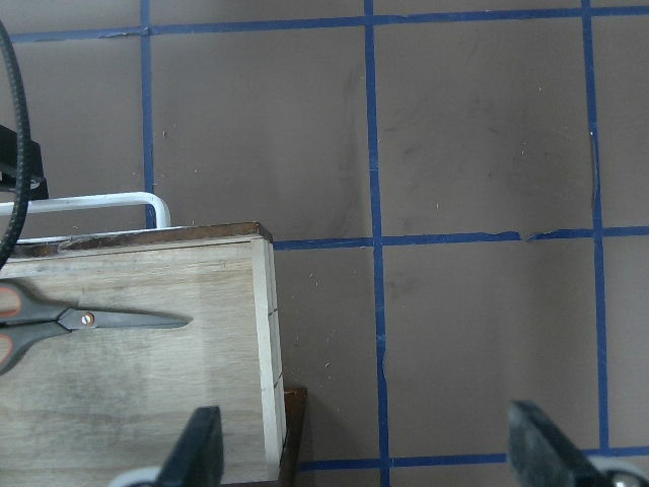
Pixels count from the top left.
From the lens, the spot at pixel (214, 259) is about 32.5cm away.
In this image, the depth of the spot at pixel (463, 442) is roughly 50.8cm.
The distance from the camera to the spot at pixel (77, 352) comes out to 32.5cm.
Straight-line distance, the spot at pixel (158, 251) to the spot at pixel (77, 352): 9.1cm.
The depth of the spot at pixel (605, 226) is 50.8cm.
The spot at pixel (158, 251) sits 32.3cm from the camera.
